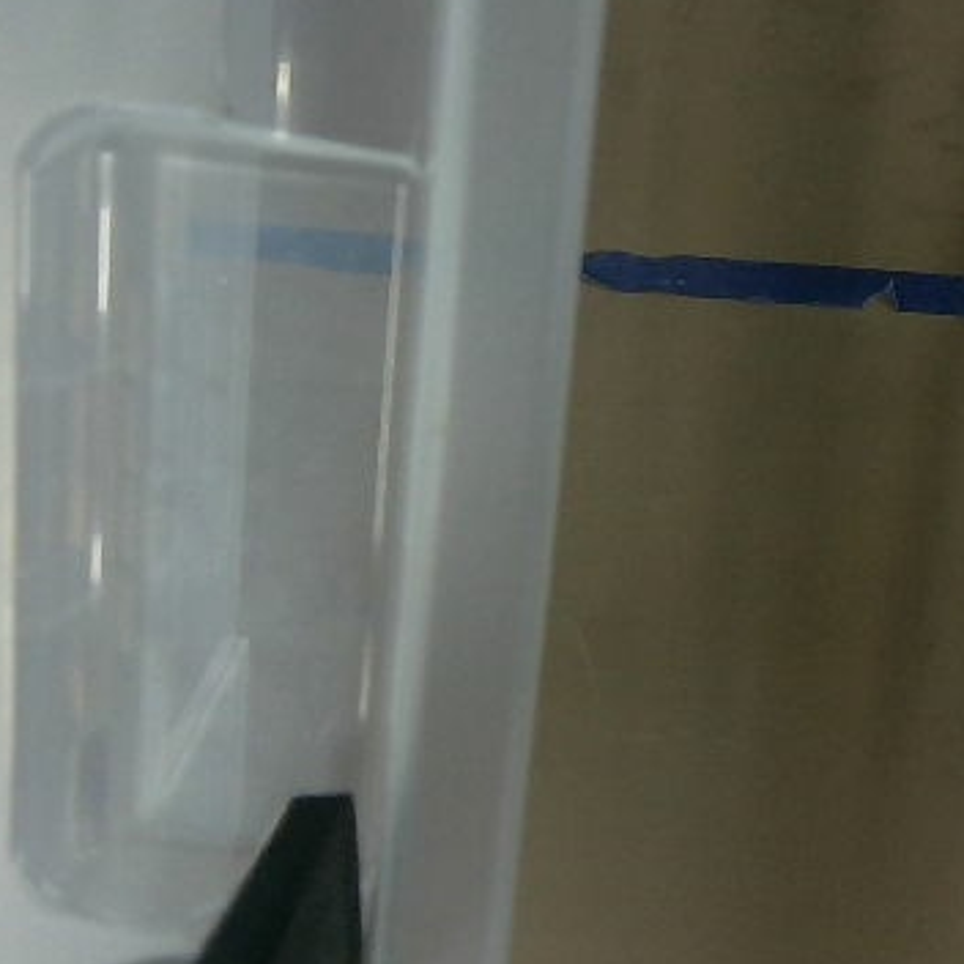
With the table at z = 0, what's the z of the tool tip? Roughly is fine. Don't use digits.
Sixteen centimetres.
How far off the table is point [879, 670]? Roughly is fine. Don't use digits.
Zero centimetres.
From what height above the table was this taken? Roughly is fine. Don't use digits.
Thirty-one centimetres.
